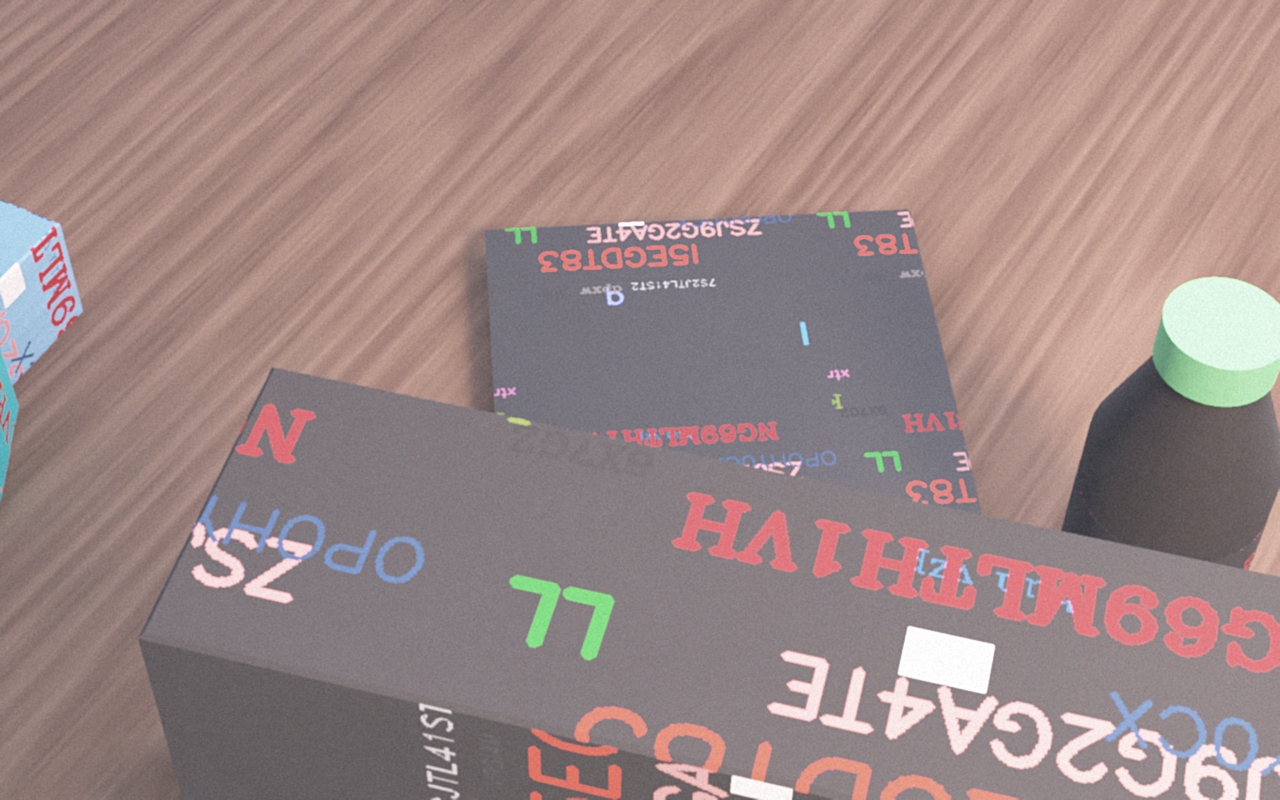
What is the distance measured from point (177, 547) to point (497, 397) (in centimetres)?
10.8

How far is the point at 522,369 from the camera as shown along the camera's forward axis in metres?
0.689

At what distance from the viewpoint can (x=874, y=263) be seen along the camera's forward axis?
72.2 cm

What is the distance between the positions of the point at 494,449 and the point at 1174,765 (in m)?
0.106

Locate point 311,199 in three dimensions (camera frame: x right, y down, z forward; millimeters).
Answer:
(-114, -70, 759)

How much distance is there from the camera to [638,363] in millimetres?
692

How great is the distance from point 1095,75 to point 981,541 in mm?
531

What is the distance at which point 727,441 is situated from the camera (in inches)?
26.43

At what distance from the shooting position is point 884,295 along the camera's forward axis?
713 millimetres

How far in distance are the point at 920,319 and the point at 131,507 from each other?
257 millimetres

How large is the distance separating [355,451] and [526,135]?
474 millimetres

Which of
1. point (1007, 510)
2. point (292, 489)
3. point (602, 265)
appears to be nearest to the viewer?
point (292, 489)

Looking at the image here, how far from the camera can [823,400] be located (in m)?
0.683

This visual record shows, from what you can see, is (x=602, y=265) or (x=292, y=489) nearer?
(x=292, y=489)

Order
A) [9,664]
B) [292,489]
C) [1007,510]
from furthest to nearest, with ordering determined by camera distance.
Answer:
[1007,510], [9,664], [292,489]

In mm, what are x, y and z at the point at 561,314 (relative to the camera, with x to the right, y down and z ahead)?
(-25, -28, 705)

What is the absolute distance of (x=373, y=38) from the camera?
2.676ft

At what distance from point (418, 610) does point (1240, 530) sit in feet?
0.989

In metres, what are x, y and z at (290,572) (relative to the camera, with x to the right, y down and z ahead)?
(-0.049, 0.024, 0.305)

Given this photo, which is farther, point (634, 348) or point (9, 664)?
point (634, 348)

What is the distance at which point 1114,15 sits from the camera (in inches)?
32.71

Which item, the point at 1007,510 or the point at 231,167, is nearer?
the point at 1007,510

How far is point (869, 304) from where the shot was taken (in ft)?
2.330
